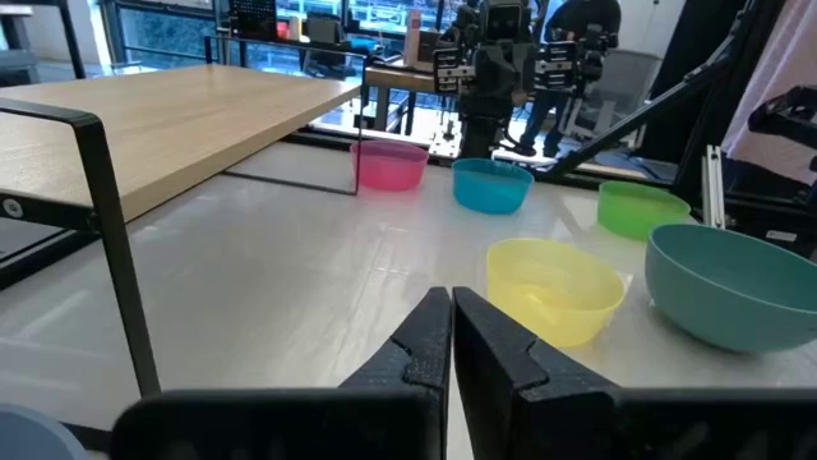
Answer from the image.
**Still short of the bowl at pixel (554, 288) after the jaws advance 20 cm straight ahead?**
yes

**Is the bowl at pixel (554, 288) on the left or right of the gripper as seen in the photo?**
right

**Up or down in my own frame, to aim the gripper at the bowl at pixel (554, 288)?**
down

